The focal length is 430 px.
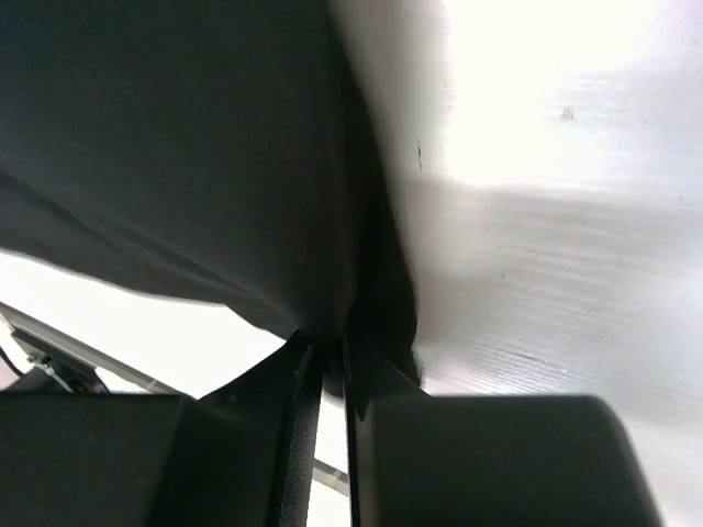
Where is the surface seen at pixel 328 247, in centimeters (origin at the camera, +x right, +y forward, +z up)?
(-0.8, 14.7, 0.8)

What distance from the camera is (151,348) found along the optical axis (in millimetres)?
332

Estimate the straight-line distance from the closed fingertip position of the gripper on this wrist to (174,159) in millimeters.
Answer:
82

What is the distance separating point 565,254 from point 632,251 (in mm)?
15

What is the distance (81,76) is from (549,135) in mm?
152

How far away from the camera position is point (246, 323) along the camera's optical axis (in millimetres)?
229

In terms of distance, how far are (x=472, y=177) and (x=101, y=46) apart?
122 mm

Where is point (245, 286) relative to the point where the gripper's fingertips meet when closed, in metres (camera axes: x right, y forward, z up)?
(-0.040, 0.037, 0.010)

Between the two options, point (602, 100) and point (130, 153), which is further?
point (130, 153)

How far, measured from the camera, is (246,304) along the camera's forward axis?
0.22 meters

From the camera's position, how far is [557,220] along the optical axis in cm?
10.8

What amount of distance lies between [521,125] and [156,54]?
0.350 feet

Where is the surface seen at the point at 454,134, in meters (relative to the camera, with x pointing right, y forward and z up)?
(0.026, 0.108, 0.034)

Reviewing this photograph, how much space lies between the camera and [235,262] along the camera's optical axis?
6.99 inches

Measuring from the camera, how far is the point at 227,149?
0.461 ft

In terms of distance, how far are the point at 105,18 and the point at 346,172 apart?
0.278 ft

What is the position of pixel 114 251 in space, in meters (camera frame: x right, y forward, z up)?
(-0.130, 0.235, 0.010)

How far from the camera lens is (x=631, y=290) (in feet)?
0.36

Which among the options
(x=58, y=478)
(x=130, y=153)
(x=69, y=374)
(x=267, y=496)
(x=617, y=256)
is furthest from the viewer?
(x=69, y=374)

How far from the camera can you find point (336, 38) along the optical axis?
0.345 feet

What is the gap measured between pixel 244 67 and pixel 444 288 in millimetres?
88

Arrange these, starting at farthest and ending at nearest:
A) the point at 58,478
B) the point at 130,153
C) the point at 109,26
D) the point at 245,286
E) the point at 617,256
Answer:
the point at 245,286
the point at 130,153
the point at 109,26
the point at 617,256
the point at 58,478

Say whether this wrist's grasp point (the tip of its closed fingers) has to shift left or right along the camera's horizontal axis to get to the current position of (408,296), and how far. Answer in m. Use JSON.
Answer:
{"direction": "right", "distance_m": 0.026}

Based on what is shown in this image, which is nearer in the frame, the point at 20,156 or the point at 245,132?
the point at 245,132

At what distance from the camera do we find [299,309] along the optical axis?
169mm

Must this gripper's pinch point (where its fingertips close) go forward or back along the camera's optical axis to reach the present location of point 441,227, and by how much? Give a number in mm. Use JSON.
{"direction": "back", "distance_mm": 23}

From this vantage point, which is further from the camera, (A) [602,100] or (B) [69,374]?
(B) [69,374]
